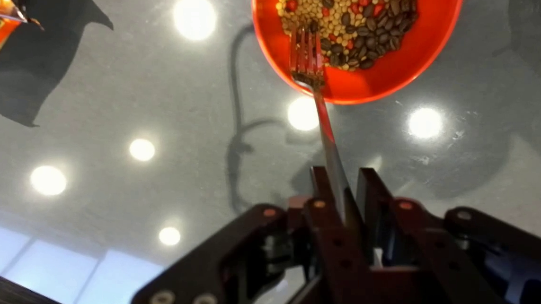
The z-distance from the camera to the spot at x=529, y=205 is 15 inches.
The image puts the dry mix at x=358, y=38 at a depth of 11 inches.
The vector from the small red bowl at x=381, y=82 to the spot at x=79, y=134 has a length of 11 inches.
